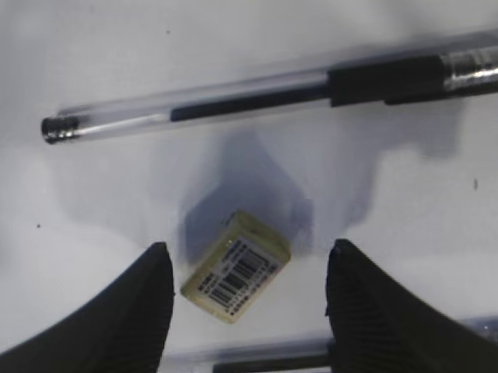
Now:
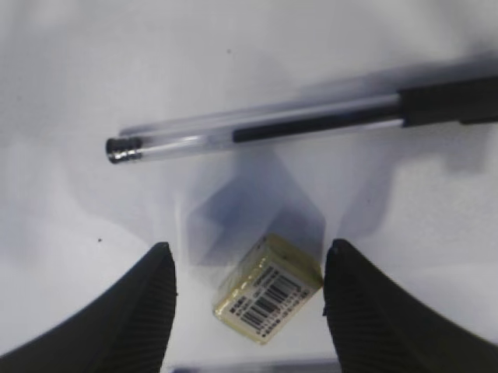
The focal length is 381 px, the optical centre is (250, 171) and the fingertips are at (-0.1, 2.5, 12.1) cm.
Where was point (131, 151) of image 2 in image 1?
[69, 131]
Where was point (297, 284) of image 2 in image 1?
[265, 259]
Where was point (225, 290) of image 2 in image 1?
[193, 268]
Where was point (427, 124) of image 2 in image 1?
[354, 104]
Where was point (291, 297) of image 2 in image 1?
[259, 272]
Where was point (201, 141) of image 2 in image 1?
[140, 120]
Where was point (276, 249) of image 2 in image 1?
[244, 223]
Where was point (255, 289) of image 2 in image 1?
[223, 264]
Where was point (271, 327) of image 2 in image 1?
[240, 304]
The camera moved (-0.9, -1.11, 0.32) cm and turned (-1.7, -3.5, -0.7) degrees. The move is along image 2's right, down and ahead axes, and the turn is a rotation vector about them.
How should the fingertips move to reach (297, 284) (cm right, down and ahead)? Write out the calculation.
In image 1: (265, 259)
Lens distortion: small
Corrected for the turn = (265, 259) rotated by (1.7, 3.5, 0.7) degrees = (287, 248)
Parallax in y = 248 - 284 = -36 px
Pixels from centre = 248 - 171 = 77 px
Depth = (focal length * move down - pixels from centre * move ahead) / parallax = (381 * (-1.11) - 77 * 0.32) / (-36) = (-422.91 - 24.64) / (-36) = -447.55 / (-36) = 12.4 cm
Right of the camera = (x - centre x) * depth / focal length = (297 - 250) * 12.4 / 381 = 1.5 cm
Down from the camera = (y - centre y) * depth / focal length = (284 - 171) * 12.4 / 381 = 3.7 cm
From the fingertips = (right, down, depth) - fingertips = (1.5, 3.7, 12.4) - (-0.1, 2.5, 12.1) = (1.6, 1.2, 0.3) cm
Between the fingers? maybe
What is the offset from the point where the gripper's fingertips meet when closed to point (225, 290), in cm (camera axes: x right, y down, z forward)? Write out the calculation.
In image 1: (193, 268)
Lens distortion: small
Corrected for the turn = (193, 268) rotated by (1.7, 3.5, 0.7) degrees = (216, 255)
Parallax in y = 255 - 290 = -35 px
Pixels from centre = 255 - 171 = 84 px
Depth = (focal length * move down - pixels from centre * move ahead) / parallax = (381 * (-1.11) - 84 * 0.32) / (-35) = (-422.91 - 26.88) / (-35) = -449.79 / (-35) = 12.9 cm
Right of the camera = (x - centre x) * depth / focal length = (225 - 250) * 12.9 / 381 = -0.8 cm
Down from the camera = (y - centre y) * depth / focal length = (290 - 171) * 12.9 / 381 = 4.0 cm
From the fingertips = (right, down, depth) - fingertips = (-0.8, 4.0, 12.9) - (-0.1, 2.5, 12.1) = (-0.7, 1.5, 0.8) cm
Between the fingers? maybe
